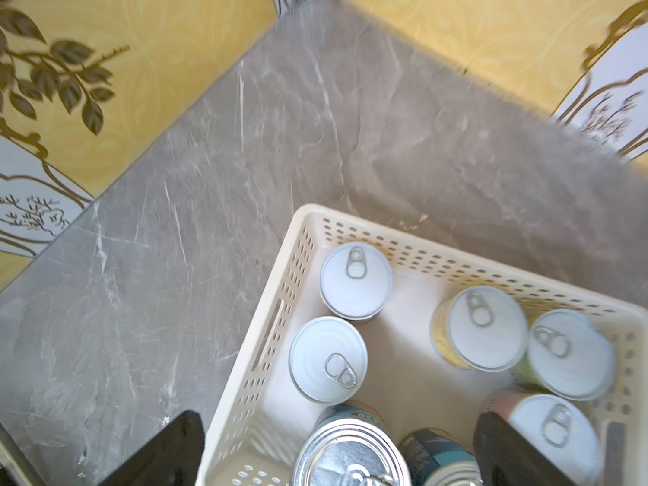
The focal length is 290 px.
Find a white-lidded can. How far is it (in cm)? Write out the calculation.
Location: (355, 274)
Edge pixels: (338, 316), (373, 246)
Size in the image = √((373 − 338)² + (316 − 246)²) = 78 px
True size ≈ 7.4 cm
Depth = focal length × true size / size in the image = 290 × 7.4 / 78 = 27.5 cm
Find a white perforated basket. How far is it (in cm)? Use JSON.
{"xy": [266, 416], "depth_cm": 31.5}
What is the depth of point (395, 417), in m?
0.31
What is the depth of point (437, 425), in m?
0.30
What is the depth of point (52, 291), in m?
0.36
